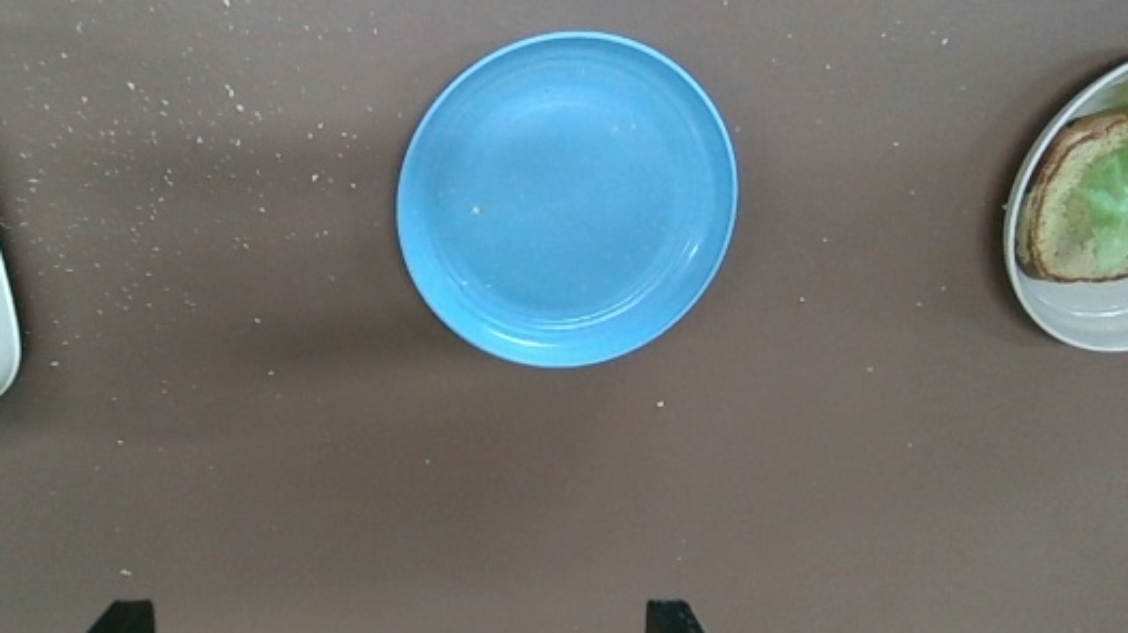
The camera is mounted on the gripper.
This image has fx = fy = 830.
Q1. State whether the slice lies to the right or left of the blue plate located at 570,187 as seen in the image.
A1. right

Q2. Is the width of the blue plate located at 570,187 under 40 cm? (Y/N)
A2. Y

